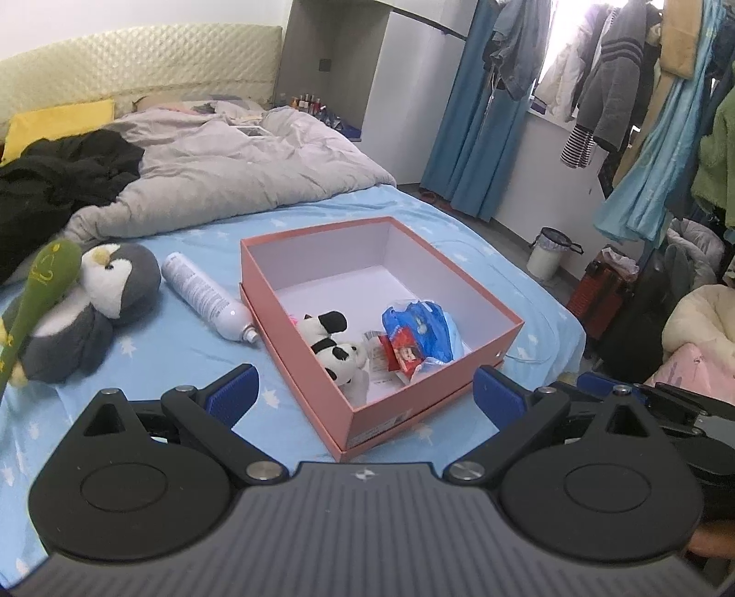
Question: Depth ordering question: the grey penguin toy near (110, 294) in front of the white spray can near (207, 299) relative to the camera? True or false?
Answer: true

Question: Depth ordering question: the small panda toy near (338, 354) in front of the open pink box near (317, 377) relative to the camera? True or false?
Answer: false

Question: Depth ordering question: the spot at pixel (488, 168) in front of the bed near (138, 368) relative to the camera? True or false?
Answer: false

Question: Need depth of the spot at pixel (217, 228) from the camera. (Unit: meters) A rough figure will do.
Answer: It's about 0.71 m away.

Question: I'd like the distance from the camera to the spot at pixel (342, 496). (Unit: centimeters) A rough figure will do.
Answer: Roughly 5 cm.

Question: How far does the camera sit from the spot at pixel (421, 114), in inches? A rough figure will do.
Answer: 85 in, roughly.

